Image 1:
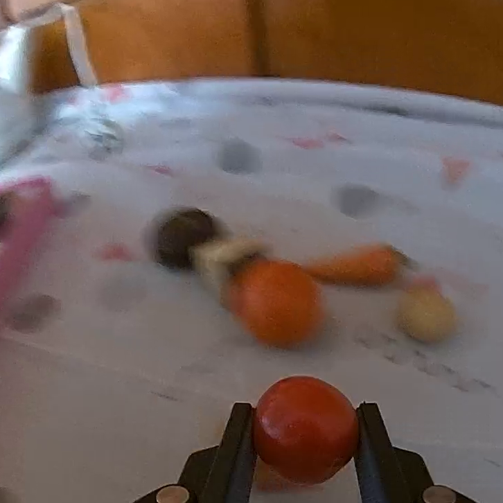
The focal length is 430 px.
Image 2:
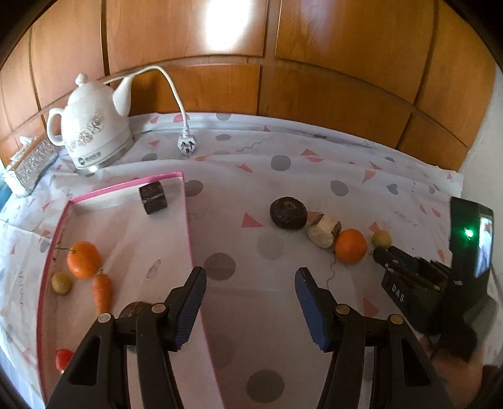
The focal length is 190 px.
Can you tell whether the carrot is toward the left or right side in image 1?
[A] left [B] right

[B] right

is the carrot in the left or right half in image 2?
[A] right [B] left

[B] left

